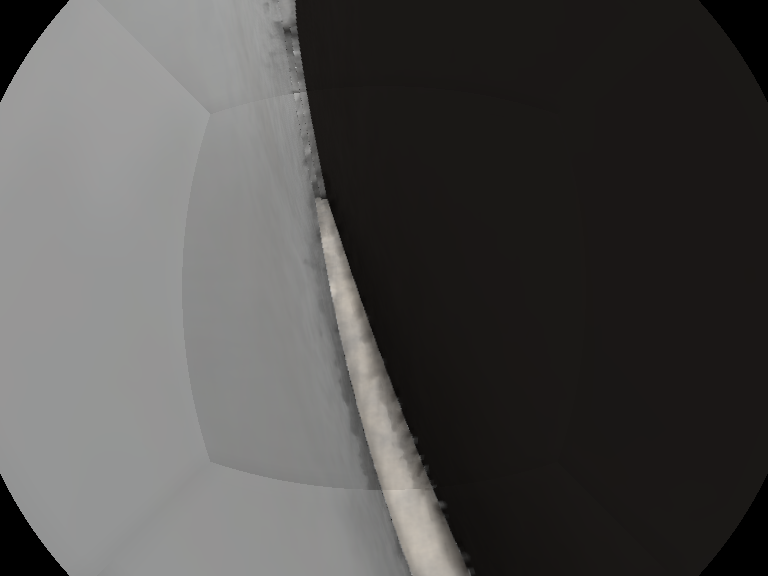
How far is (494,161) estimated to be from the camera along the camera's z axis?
0.221ft

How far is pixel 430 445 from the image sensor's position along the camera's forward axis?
12.05 inches

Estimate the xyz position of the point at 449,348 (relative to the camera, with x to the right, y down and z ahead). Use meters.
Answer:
(0.041, 0.038, 0.153)

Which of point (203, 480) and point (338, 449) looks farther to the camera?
point (338, 449)

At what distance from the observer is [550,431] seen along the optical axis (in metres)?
0.07

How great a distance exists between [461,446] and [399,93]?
24.5 cm

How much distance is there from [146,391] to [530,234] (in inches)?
4.00

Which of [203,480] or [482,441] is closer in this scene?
[203,480]

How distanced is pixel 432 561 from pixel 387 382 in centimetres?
45.0

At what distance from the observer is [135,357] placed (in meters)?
0.03

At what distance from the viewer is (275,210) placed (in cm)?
23.3

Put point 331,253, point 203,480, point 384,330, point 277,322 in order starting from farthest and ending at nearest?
point 331,253 → point 384,330 → point 277,322 → point 203,480

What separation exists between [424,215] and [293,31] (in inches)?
86.19

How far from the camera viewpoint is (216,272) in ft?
0.28

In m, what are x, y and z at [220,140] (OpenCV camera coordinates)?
(-0.087, -0.079, 0.102)

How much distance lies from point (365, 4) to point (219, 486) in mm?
253

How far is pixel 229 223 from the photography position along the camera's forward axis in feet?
0.35

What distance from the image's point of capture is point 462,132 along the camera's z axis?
7.7cm

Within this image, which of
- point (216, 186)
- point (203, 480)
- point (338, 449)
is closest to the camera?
point (203, 480)

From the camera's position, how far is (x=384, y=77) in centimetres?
12.2

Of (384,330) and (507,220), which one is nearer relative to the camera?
(507,220)

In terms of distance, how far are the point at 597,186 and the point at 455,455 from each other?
0.768ft

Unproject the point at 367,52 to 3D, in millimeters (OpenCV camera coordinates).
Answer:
(-12, -171, 131)
